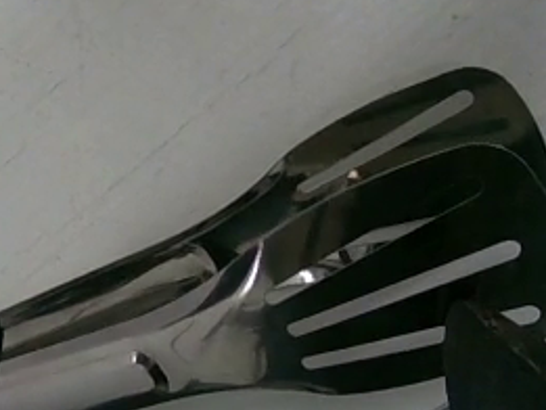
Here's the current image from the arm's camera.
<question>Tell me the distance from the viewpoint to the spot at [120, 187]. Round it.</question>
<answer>8 inches</answer>
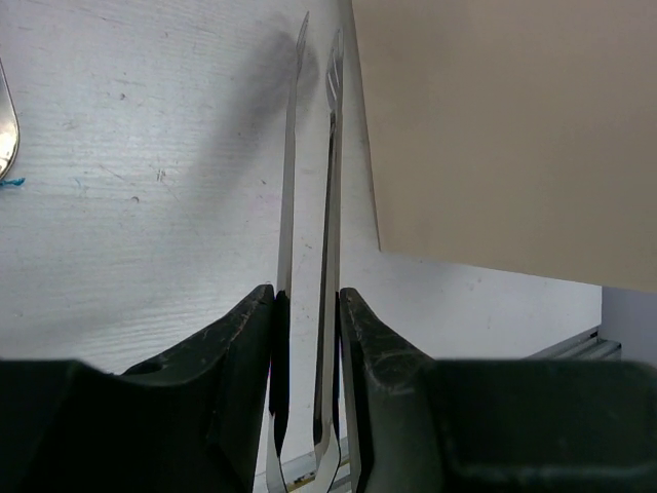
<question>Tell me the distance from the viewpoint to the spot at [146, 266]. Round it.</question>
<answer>9 inches</answer>
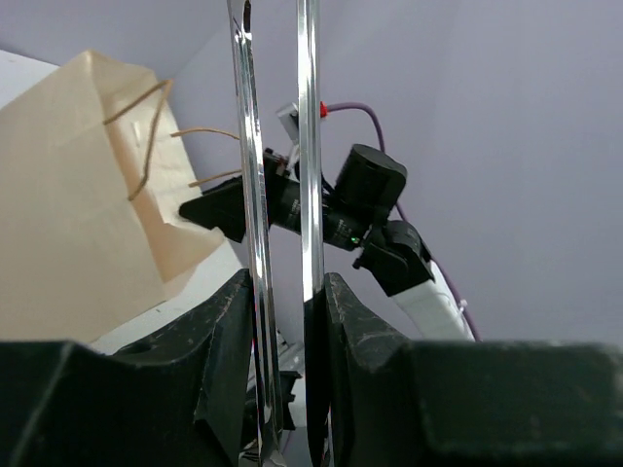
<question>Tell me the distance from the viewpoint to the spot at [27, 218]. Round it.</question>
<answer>14 inches</answer>
